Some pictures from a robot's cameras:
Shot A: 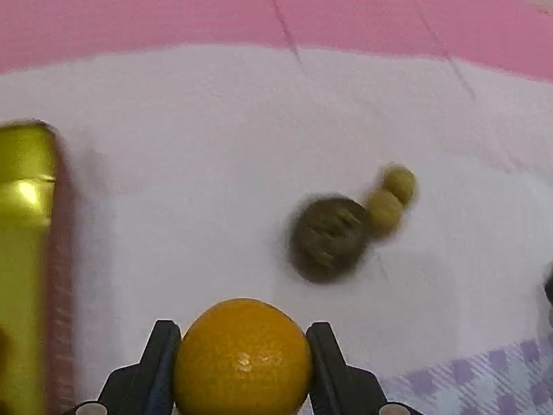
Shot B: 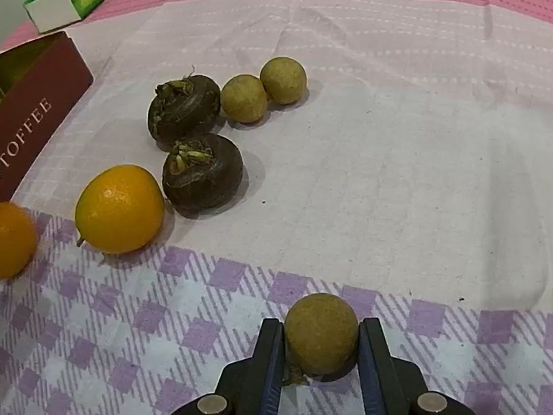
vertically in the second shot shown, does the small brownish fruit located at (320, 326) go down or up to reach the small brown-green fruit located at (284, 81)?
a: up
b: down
a

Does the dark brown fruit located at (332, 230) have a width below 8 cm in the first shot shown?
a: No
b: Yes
b

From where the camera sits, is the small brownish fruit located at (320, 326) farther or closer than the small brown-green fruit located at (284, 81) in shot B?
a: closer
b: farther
a

